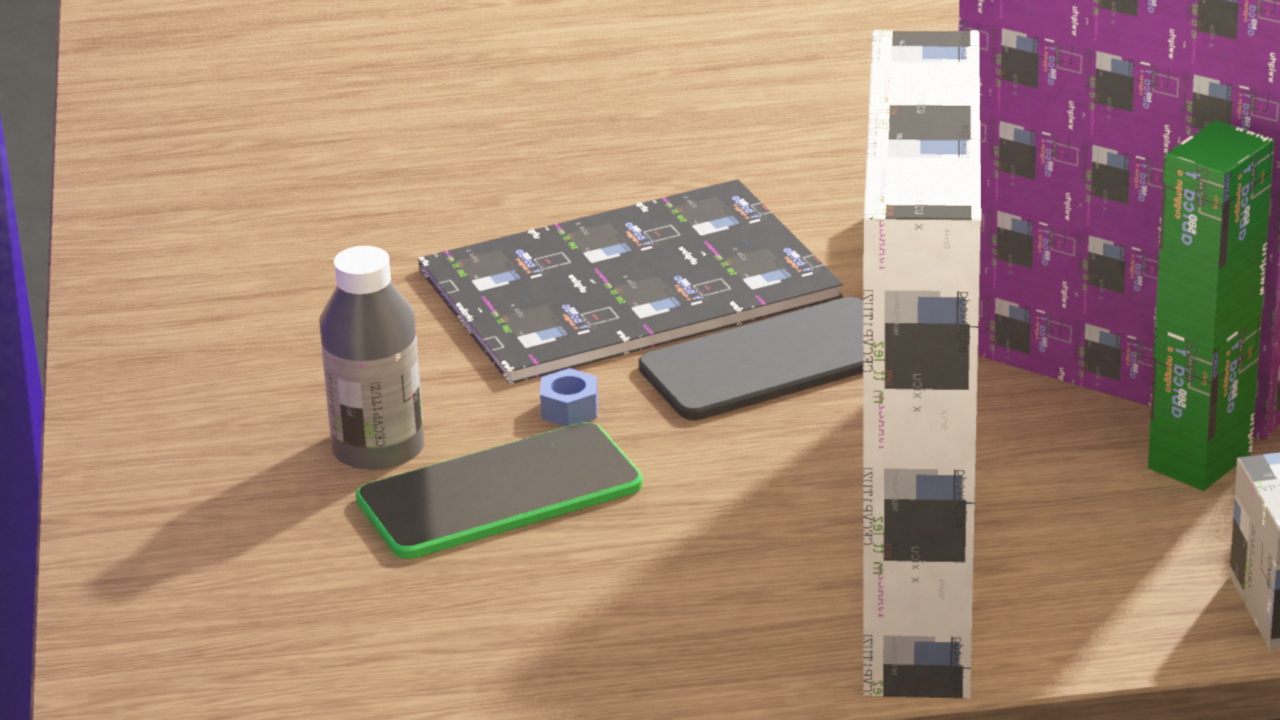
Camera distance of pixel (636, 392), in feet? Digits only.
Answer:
6.5
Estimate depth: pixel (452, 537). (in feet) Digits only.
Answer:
6.0
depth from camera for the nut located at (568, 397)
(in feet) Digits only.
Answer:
6.4
